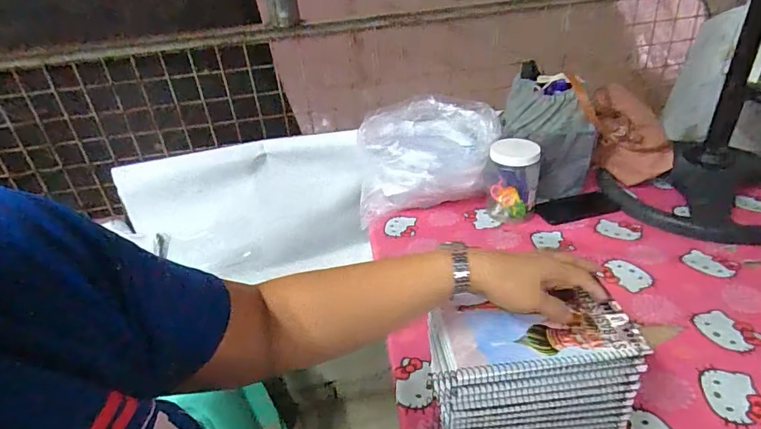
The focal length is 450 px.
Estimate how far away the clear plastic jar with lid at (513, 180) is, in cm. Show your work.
Edges: (515, 138), (508, 220)
Physical span ≈ 17.5 cm
Span in the image = sqrt((515 - 508)^2 + (220 - 138)^2) = 82 px
Depth = focal length * physical span / span in the image = 450 * 17.5 / 82 = 96.0 cm
